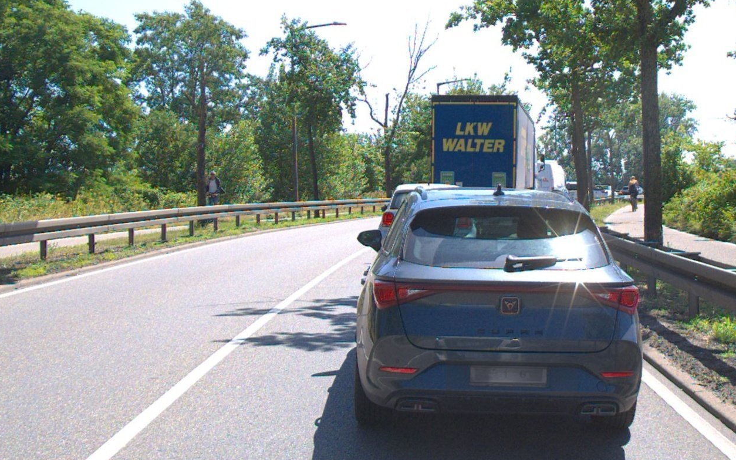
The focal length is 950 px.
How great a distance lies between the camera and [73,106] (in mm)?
42476

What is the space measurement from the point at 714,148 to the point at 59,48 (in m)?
28.4

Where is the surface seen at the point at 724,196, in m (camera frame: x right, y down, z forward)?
(8.57, -0.75, 22.33)

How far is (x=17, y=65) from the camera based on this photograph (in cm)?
4424

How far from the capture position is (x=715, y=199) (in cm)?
2363

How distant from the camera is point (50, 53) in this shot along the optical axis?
40616 millimetres

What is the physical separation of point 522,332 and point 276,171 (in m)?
51.1

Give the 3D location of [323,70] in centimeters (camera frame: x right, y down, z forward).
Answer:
(-182, -615, 3813)

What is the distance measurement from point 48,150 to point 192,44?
22202mm

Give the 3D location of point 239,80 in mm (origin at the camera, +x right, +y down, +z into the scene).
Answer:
(-8546, -9484, 63177)

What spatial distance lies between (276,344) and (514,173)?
19755mm

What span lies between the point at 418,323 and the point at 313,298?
7347 mm

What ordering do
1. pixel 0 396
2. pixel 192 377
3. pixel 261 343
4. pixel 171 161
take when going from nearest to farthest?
pixel 0 396 < pixel 192 377 < pixel 261 343 < pixel 171 161

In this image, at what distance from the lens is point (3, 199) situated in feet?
127

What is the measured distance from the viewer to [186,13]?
65565mm

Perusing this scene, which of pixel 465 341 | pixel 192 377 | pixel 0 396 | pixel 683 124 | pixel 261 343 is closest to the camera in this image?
pixel 465 341

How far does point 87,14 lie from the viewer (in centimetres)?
4546

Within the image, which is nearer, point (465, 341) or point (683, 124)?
point (465, 341)

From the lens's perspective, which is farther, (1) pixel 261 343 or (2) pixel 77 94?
(2) pixel 77 94

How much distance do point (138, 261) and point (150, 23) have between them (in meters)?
49.9

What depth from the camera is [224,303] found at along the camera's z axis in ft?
38.9

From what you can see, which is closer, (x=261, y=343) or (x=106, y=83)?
(x=261, y=343)

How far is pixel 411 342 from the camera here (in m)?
5.11
